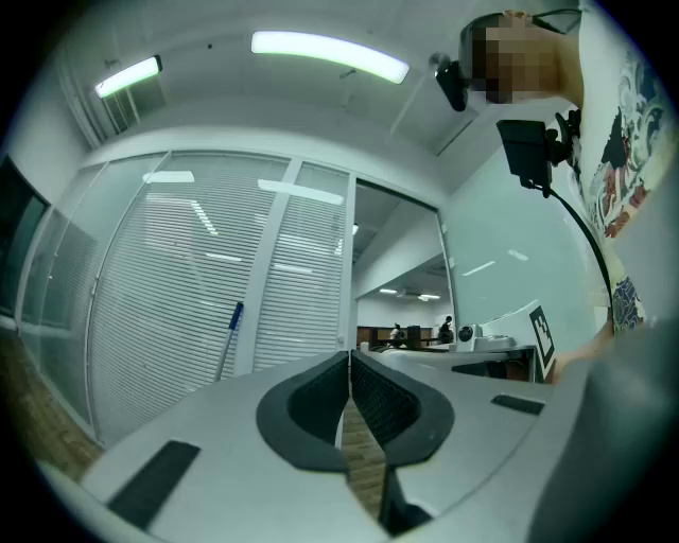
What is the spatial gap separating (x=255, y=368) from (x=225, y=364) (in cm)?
14.7

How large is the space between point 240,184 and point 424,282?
16.774 feet

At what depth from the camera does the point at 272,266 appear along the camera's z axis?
81.0cm

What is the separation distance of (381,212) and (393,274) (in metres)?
1.321

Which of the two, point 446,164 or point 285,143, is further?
point 446,164

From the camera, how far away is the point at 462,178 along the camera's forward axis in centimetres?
170.8

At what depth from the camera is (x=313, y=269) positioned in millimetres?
873

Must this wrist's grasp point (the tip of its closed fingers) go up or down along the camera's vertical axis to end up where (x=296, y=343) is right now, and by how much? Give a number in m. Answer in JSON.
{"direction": "down", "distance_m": 0.300}

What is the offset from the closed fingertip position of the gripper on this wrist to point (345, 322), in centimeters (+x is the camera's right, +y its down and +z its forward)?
(0.7, 22.3, 71.3)

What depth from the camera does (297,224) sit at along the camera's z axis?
3.067 feet

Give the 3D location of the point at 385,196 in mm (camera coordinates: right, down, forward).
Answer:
(819, -1414, 2831)

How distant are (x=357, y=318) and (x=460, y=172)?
392.4cm

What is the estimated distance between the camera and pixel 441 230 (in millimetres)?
1384

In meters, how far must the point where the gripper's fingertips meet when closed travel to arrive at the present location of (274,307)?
0.739

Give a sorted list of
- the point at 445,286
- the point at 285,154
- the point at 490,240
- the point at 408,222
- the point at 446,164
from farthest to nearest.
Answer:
the point at 445,286
the point at 408,222
the point at 446,164
the point at 285,154
the point at 490,240

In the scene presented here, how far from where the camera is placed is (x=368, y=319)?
4365mm

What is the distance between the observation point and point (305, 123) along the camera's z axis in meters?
1.321

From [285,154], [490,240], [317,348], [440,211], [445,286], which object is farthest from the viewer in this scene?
[445,286]

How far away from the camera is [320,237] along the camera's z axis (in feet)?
3.125

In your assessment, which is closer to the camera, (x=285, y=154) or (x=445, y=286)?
(x=285, y=154)

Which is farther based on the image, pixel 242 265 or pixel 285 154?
pixel 285 154

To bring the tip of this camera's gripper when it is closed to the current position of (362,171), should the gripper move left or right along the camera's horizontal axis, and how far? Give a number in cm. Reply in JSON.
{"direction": "right", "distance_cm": 16.4}

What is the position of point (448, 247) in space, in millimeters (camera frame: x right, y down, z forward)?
(961, -212, 1296)

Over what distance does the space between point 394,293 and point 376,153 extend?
4.148m

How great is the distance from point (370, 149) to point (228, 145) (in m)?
1.360

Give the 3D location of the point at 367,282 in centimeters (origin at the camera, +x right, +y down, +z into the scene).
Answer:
(62.6, 29.4, 394.9)

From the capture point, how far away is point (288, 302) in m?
0.778
